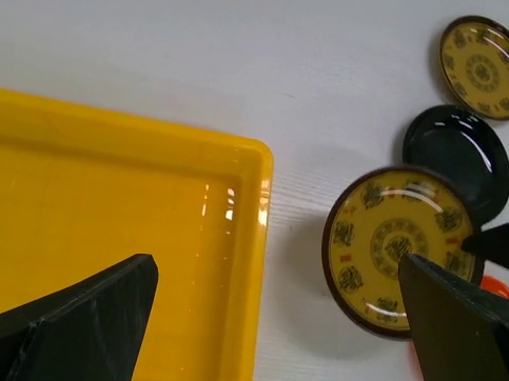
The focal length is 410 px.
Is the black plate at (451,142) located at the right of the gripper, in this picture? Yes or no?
yes
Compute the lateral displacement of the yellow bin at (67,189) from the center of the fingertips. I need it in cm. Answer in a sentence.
With respect to the gripper tips, the lateral displacement of the yellow bin at (67,189) is 19.0 centimeters left.
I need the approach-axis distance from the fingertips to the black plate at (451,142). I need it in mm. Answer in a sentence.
The forward offset of the black plate at (451,142) from the gripper's fingertips along the approach axis is 299 millimeters.
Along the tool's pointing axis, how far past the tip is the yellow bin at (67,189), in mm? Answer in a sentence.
The yellow bin at (67,189) lies ahead of the gripper tips, along the gripper axis, by 164 millimeters.
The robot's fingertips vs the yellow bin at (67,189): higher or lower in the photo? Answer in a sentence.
The robot's fingertips are lower in the photo.
